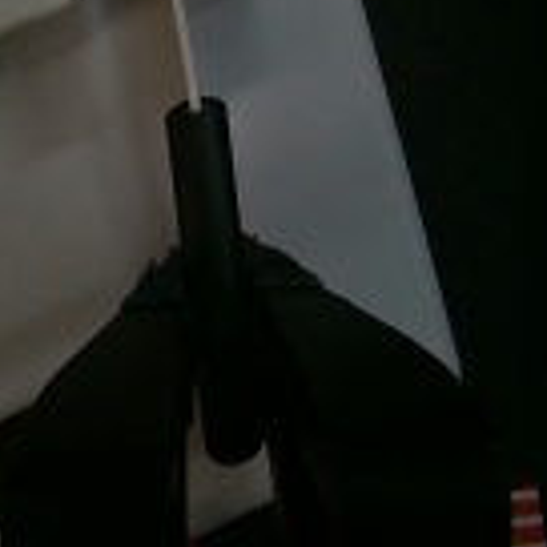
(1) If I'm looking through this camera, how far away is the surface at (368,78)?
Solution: 16.7 centimeters.
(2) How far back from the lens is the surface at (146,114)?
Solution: 15.9 centimeters.
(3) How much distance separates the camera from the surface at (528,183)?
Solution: 17.8 centimeters.
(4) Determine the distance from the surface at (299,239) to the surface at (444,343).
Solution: 4.4 centimeters.
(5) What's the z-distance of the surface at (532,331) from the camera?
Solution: 18.2 centimeters.
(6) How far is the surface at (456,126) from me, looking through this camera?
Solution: 17.4 centimeters.
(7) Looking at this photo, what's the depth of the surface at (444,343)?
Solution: 17.5 centimeters.
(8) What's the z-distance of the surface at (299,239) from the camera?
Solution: 16.7 centimeters.
